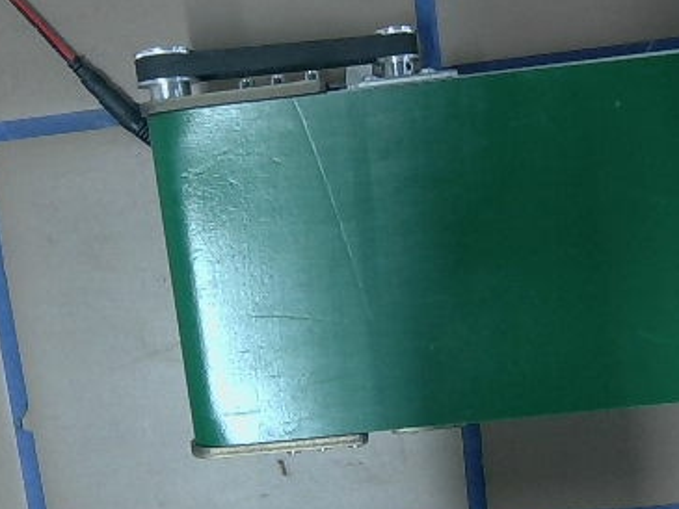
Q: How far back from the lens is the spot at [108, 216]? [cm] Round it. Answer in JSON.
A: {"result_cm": 45}
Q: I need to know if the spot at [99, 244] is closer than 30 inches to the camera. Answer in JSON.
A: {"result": true}
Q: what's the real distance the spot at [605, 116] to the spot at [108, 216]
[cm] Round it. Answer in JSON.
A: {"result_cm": 25}
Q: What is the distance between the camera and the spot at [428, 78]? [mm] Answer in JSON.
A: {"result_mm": 363}
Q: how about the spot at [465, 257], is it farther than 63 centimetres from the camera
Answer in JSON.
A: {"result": false}
